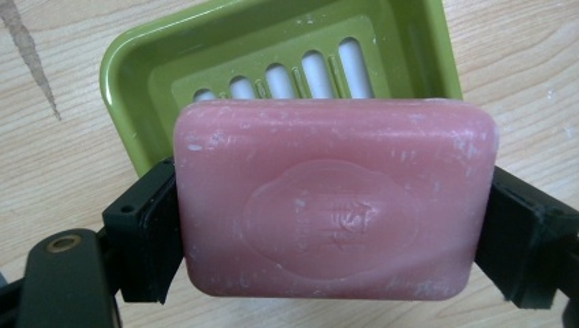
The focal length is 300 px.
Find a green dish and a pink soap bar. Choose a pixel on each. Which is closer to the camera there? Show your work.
Green dish: at (182, 55), depth ≈ 12.2 cm
Pink soap bar: at (332, 187), depth ≈ 6.5 cm
Comparison: 6.5 < 12.2
Closer: pink soap bar
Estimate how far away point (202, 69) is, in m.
0.129
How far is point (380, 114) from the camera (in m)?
0.061
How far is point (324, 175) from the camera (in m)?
0.064
